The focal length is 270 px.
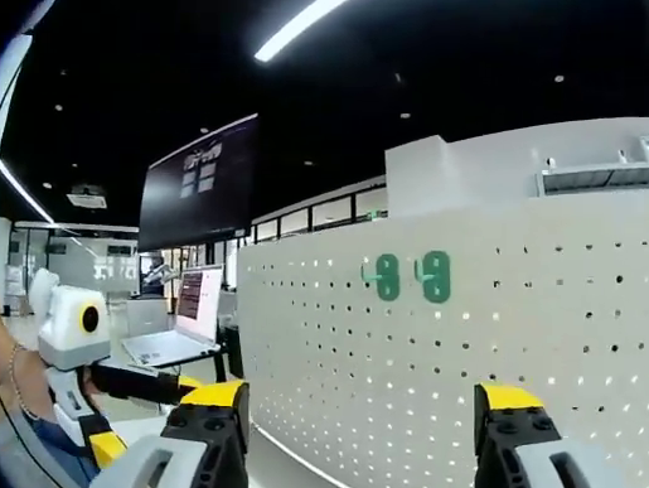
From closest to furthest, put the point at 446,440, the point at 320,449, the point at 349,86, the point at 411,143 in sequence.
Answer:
the point at 446,440, the point at 320,449, the point at 349,86, the point at 411,143

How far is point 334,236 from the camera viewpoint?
0.305 meters

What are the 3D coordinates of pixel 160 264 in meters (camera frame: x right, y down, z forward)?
(-3.048, 0.315, 4.248)

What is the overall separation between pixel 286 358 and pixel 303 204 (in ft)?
15.254

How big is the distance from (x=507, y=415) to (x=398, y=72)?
2659 mm

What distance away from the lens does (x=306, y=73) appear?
85.67 inches

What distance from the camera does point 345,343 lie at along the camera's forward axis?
0.282 metres

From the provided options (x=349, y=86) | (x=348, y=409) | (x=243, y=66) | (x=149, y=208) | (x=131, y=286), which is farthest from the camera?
(x=131, y=286)

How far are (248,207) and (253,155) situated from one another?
0.148 m

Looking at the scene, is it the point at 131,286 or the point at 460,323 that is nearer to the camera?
the point at 460,323

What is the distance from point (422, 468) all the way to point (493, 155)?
111.60 inches

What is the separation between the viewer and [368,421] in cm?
24.9

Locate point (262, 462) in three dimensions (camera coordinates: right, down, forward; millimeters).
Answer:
(-120, 363, 331)

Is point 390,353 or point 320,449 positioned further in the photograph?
point 320,449

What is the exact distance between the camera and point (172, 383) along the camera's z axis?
197mm

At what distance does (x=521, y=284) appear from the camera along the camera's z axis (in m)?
0.157

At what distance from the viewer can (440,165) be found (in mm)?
2610

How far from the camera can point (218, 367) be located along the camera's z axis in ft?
2.552

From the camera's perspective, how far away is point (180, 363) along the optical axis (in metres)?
0.576

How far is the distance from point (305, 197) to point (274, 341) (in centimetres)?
437.6

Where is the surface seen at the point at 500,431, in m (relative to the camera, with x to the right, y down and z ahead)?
(0.055, 0.060, 0.055)

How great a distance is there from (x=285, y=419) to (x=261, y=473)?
11.0cm

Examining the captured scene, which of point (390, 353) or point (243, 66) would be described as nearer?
point (390, 353)
